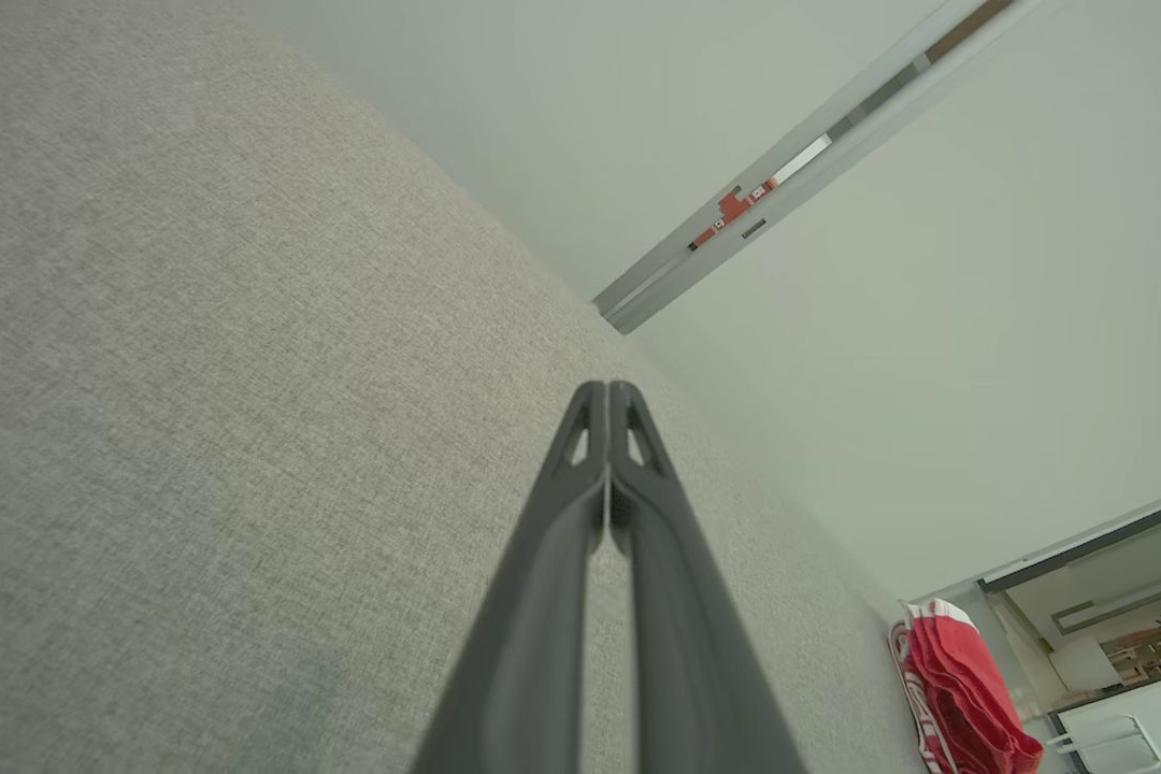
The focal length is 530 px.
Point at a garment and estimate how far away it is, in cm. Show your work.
Pixel: (962, 687)
Edge pixels: (915, 721), (1001, 673)
Size in pixels = sqrt((1001 - 915)^2 + (721 - 673)^2) = 98 px
True size: about 8.8 cm
Distance from the camera = focal length * true size / size in pixels = 530 * 8.8 / 98 = 47.6 cm
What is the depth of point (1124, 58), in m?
0.567
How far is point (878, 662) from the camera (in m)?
0.466
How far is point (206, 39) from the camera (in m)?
0.278
